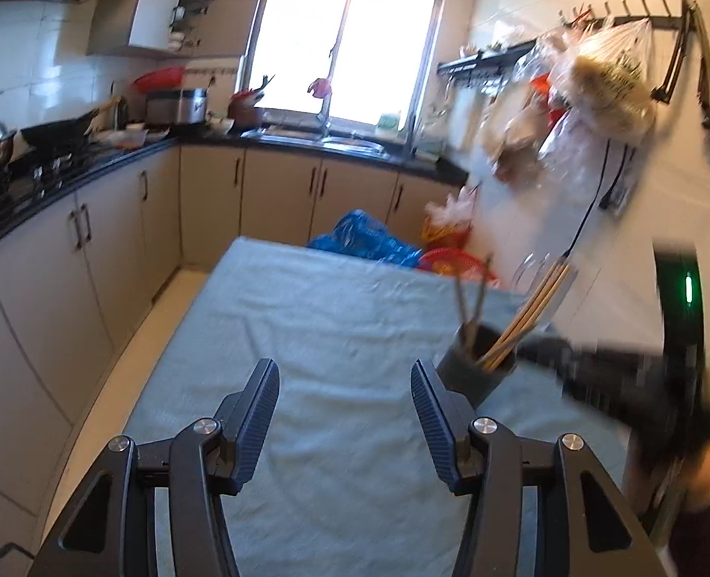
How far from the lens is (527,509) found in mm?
243

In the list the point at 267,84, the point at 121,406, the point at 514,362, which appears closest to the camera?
the point at 514,362

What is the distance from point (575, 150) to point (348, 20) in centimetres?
168.2

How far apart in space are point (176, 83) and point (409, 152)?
152.0 cm

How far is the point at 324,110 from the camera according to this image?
1.665 m

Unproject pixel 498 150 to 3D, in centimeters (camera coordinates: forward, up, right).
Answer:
(95.8, 50.0, 52.5)

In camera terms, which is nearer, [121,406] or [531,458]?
[531,458]

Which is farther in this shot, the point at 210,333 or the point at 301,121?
the point at 301,121

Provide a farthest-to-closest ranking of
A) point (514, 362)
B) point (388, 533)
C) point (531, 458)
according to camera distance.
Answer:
point (514, 362), point (388, 533), point (531, 458)

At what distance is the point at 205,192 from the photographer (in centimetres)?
138.2

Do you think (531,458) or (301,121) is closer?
(531,458)

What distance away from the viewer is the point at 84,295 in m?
0.740

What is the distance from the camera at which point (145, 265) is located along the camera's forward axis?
1.172m

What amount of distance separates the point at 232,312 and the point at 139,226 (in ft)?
3.331

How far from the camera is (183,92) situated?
1.070 m

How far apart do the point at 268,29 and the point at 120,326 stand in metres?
1.930

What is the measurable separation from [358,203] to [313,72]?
102.0cm

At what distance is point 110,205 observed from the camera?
2.660 ft

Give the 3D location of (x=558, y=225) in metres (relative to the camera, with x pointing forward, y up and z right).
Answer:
(0.762, 0.184, 0.606)

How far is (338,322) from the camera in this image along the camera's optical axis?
45.5 cm

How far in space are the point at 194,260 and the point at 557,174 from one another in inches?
68.87

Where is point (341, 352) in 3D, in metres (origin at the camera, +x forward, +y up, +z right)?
(0.404, -0.085, -0.018)

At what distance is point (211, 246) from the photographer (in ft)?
5.121
